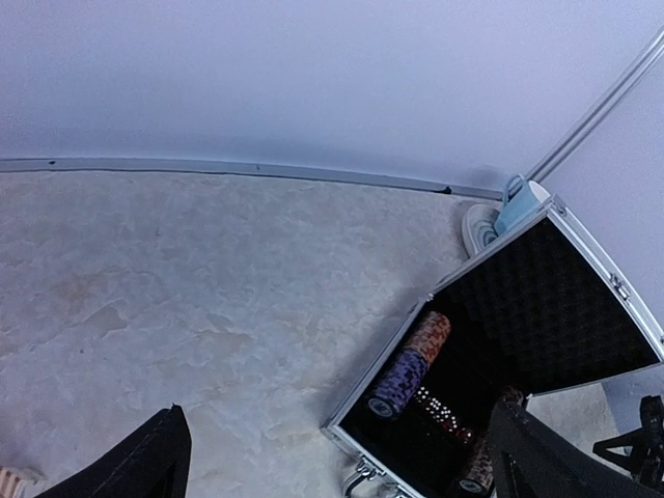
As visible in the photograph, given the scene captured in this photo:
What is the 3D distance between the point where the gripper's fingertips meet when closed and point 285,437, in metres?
0.247

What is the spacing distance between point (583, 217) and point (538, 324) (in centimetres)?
48.3

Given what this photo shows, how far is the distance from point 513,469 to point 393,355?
300mm

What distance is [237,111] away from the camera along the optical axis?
0.420 m

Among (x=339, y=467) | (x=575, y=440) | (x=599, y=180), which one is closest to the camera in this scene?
(x=339, y=467)

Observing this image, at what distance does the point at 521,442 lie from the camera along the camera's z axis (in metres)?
0.074

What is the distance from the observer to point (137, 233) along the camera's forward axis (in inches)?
13.91

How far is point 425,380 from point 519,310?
0.417 ft

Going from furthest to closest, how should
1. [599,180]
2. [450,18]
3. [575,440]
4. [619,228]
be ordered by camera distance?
[599,180] > [619,228] > [575,440] > [450,18]

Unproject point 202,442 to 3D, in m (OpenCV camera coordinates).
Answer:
(-0.112, 0.165, 0.272)

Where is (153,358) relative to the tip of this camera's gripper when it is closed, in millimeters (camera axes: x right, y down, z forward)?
(-163, 47, 199)

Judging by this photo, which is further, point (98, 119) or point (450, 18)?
point (450, 18)

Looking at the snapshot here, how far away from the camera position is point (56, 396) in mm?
232

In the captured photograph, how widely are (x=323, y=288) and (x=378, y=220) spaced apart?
0.518ft

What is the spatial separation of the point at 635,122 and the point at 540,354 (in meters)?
0.564

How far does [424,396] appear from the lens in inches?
14.42

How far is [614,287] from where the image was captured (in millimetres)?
246

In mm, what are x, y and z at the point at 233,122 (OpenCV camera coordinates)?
(-126, -161, 435)

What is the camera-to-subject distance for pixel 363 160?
57.2cm

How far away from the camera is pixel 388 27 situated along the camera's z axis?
37.3 cm

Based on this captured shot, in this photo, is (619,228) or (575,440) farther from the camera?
(619,228)

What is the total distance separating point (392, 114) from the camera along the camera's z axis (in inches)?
19.80

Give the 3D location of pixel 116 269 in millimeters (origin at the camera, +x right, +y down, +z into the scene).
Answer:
(-215, 19, 321)

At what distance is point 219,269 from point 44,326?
192 mm

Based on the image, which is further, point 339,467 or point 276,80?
point 276,80

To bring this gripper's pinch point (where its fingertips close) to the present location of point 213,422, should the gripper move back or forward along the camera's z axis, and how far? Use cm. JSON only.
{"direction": "forward", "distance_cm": 19.1}

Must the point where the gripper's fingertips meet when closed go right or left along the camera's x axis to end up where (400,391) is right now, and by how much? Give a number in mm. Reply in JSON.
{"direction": "right", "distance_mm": 64}
